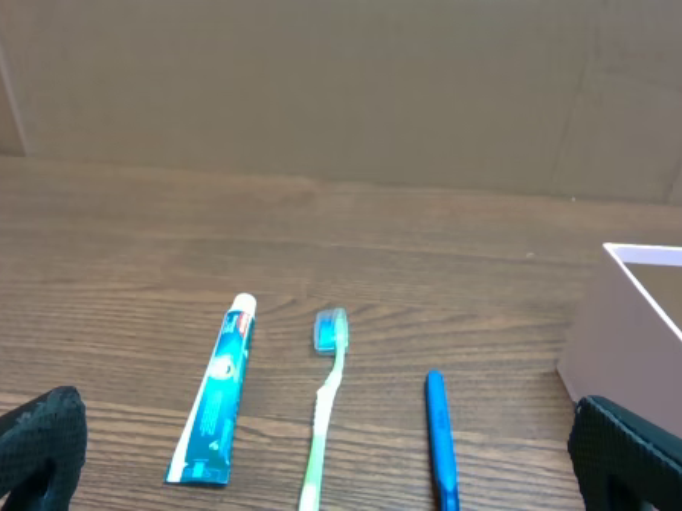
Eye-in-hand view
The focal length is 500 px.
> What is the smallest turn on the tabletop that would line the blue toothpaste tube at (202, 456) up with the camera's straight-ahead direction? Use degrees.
4°
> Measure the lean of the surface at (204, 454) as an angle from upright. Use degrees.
76°
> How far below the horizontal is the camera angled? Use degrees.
32°
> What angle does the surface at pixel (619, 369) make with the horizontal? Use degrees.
89°
